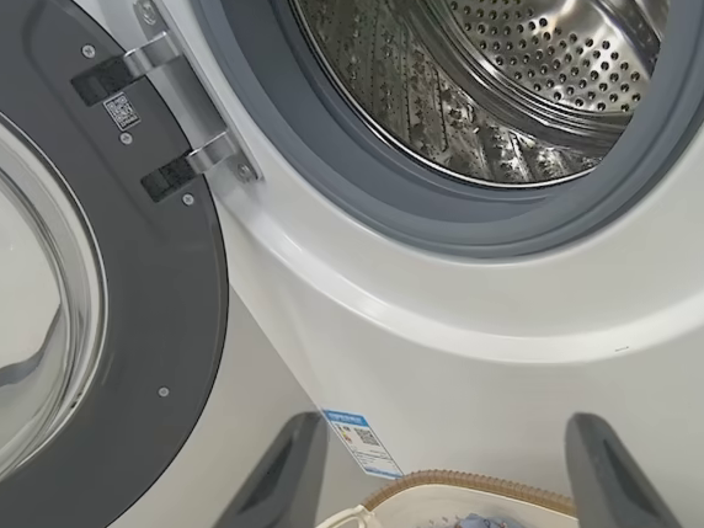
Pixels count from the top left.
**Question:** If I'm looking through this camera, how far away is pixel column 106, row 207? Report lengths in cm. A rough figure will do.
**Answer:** 41 cm

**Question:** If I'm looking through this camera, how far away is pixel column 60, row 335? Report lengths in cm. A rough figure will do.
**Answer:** 42 cm

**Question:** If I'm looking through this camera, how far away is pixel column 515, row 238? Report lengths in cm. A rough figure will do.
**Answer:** 36 cm

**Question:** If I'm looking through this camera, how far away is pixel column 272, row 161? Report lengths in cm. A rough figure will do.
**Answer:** 45 cm

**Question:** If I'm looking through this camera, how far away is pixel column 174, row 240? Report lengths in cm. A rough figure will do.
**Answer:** 44 cm

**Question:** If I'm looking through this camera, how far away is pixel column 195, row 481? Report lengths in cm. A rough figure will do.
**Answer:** 83 cm

